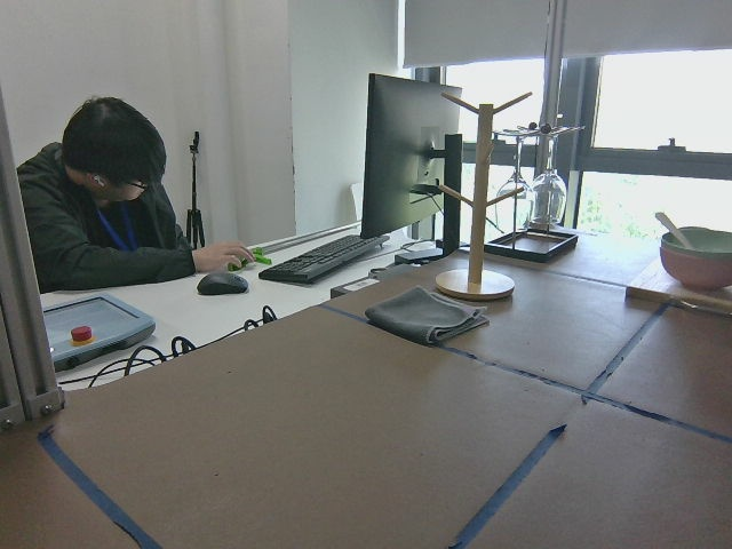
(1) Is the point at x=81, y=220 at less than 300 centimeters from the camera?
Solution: Yes.
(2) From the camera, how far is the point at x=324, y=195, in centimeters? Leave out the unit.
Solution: 250.8
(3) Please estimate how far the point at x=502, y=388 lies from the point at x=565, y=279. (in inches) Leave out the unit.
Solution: 16.6
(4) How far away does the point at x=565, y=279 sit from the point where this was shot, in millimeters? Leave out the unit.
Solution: 915
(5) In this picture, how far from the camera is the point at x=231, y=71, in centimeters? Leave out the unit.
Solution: 243.1
